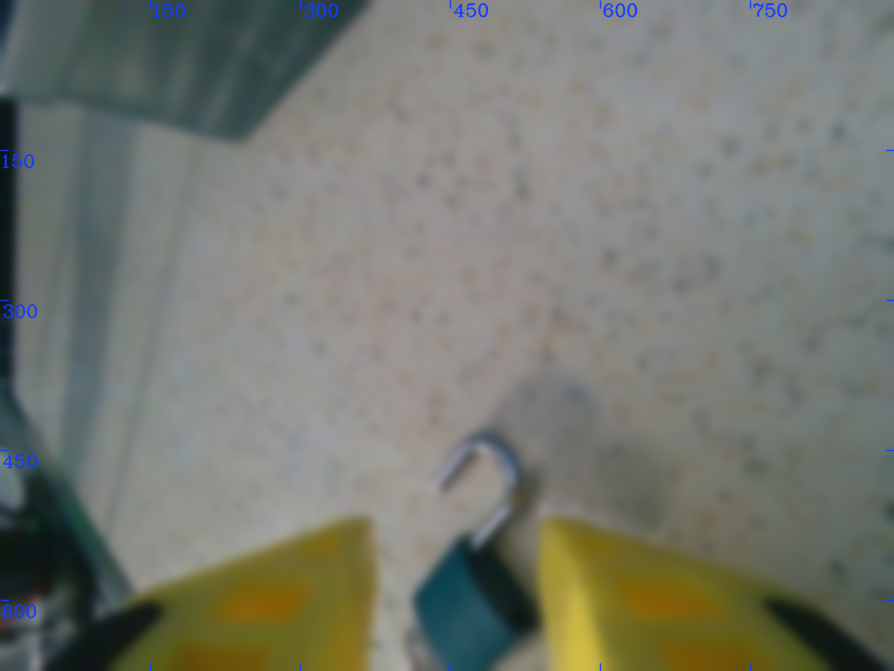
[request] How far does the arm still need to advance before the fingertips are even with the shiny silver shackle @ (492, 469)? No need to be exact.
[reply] 3 centimeters
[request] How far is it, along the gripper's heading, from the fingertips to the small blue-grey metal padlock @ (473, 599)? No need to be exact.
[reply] 1 centimeter
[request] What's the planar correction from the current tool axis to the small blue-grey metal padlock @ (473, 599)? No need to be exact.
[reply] Right by 0 centimeters, then down by 3 centimeters
